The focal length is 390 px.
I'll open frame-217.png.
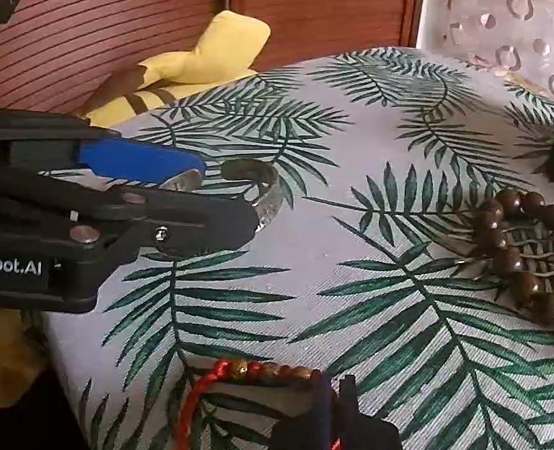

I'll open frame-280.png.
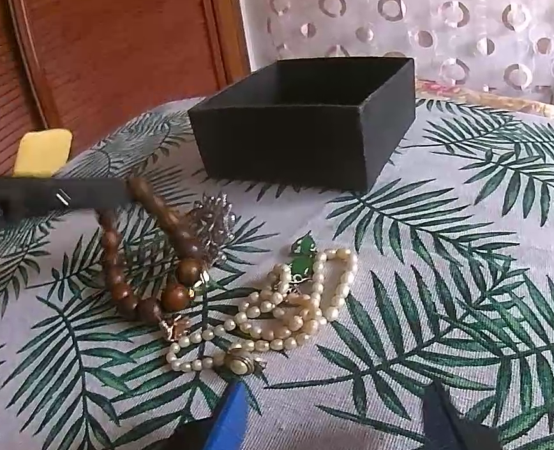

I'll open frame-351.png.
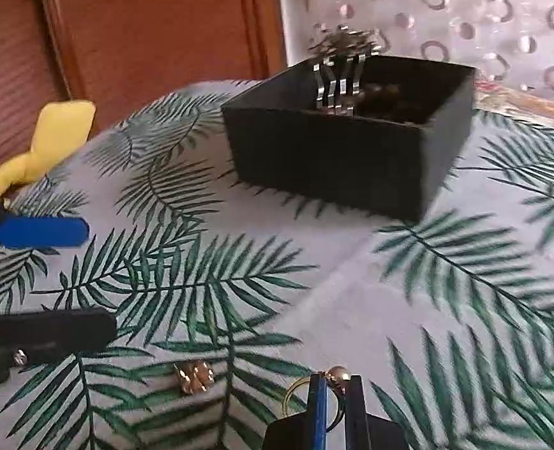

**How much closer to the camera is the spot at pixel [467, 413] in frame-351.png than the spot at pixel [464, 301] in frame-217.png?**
0.029 metres

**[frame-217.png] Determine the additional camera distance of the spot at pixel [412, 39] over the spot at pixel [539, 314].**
1.146 metres

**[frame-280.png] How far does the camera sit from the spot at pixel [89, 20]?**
0.887 metres

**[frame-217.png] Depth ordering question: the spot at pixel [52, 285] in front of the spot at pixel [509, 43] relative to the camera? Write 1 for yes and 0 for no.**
1

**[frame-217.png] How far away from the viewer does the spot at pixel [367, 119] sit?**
0.274 metres

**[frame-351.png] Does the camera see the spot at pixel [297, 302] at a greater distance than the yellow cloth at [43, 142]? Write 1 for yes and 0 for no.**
0

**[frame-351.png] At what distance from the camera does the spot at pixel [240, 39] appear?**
1.278 metres

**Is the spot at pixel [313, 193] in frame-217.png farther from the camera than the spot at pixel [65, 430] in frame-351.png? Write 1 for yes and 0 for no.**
1

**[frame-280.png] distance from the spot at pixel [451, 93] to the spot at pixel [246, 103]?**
1.176 metres

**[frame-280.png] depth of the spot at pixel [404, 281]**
0.170 metres

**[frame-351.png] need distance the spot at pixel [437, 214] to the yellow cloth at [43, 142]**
0.637 metres

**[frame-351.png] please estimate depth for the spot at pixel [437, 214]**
0.205 metres

